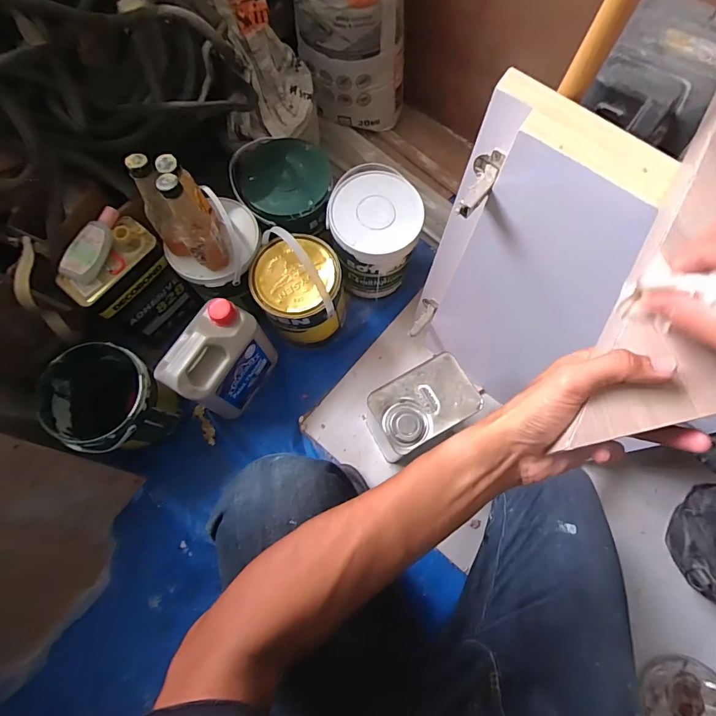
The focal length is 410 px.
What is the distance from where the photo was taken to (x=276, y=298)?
27.93 inches

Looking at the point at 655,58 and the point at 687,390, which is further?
the point at 655,58

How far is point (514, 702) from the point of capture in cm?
42.3

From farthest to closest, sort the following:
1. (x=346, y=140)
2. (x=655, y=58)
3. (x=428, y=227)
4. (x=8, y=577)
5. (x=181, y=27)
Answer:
(x=346, y=140) > (x=428, y=227) > (x=181, y=27) > (x=8, y=577) > (x=655, y=58)

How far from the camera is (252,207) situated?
2.512ft

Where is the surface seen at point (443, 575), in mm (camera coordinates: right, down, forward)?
(154, 391, 740)

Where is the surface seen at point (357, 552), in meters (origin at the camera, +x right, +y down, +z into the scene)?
(0.000, 0.135, 0.286)

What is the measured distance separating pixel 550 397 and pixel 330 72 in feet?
2.972

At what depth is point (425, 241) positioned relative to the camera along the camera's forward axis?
2.923 ft

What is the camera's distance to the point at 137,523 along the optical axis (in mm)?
768

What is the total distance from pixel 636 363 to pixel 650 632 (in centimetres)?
75.9

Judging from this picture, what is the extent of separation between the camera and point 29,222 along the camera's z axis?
68.1 cm

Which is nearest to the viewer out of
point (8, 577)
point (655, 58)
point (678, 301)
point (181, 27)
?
point (678, 301)

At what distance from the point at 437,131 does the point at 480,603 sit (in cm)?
102.4

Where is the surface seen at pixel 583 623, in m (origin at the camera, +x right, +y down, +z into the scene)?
(0.257, 0.303, 0.471)

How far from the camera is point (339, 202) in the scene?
743mm

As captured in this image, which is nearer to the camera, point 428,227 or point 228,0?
point 228,0

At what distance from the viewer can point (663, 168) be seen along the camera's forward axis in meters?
0.362

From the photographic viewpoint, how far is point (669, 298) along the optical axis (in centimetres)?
26.1

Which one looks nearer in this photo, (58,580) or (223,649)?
(223,649)

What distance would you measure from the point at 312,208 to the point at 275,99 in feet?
0.810

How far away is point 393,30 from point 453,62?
0.165 metres

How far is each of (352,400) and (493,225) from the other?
0.456 meters
